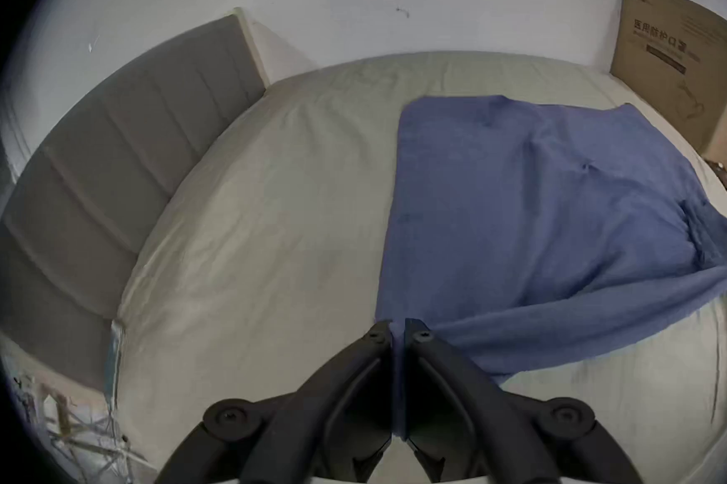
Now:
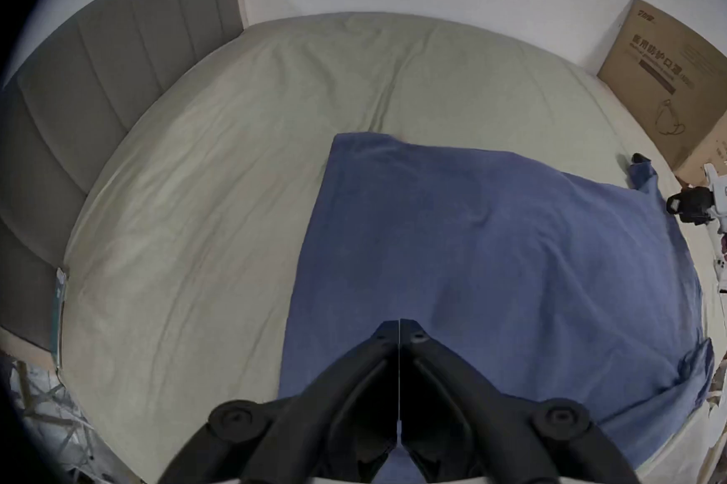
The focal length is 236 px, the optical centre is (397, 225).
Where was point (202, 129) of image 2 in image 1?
[247, 195]
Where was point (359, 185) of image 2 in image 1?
[406, 242]
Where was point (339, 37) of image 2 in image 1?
[360, 88]
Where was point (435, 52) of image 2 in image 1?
[453, 89]
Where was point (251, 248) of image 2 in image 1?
[314, 309]
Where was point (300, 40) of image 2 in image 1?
[323, 96]
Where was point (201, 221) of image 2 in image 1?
[262, 285]
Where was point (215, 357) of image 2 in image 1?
hidden
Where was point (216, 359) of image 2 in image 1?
hidden
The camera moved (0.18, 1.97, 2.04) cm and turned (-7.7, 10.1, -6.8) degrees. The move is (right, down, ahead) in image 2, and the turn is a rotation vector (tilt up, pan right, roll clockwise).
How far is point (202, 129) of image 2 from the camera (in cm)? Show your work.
Match in image 1: (247, 195)
Lens distortion: too large to triangulate
Depth ≈ 23.8 cm
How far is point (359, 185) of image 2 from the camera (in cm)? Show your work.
Match in image 1: (406, 242)
Lens distortion: small
Corrected for the turn = (406, 242) rotated by (7.7, -10.1, 6.8) degrees = (364, 209)
Parallax in y = 209 - 185 = 24 px
Pixels from centre = 209 - 225 = -16 px
Depth = (focal length · move down - pixels from centre · move ahead) / parallax = (236 · 1.97 - (-16) · 2.04) / 24 = (464.92 - (-32.64)) / 24 = 497.56 / 24 = 20.7 cm
